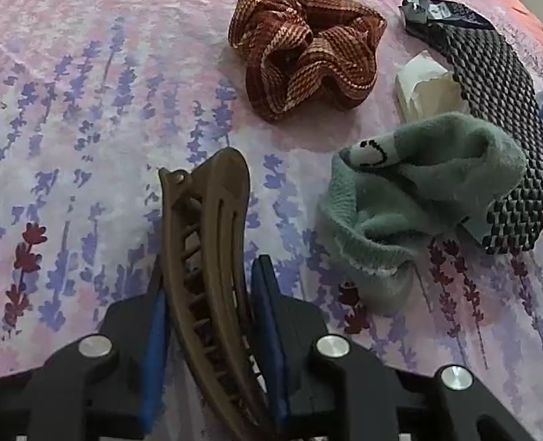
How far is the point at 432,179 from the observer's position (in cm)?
14.2

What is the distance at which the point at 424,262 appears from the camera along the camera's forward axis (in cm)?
16.2

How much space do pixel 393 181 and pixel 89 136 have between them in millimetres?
127

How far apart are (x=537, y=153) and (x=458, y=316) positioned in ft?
0.274

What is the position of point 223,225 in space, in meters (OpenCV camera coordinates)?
(-0.014, 0.001, 0.119)

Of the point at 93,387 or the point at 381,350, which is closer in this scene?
the point at 93,387

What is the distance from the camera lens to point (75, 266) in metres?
0.130

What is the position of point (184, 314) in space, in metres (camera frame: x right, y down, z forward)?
(-0.022, 0.024, 0.103)

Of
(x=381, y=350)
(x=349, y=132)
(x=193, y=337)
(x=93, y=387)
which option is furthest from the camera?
(x=349, y=132)

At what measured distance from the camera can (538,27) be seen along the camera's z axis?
119.2 cm

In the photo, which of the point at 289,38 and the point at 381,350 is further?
the point at 289,38

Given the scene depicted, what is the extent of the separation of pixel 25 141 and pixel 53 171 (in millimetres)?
23

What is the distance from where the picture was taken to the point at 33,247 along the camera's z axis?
0.129 metres

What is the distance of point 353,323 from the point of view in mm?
143

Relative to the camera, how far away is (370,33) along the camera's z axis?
0.206 m

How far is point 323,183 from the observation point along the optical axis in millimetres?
176

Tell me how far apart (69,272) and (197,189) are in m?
0.054

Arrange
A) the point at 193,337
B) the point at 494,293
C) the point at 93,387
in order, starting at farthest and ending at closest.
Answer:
1. the point at 494,293
2. the point at 193,337
3. the point at 93,387

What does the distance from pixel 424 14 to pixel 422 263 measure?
196mm

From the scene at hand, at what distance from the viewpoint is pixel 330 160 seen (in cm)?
18.3

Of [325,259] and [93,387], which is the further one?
[325,259]

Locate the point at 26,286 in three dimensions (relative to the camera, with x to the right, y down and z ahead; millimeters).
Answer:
(-82, 25, 121)

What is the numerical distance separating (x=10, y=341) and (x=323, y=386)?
99mm
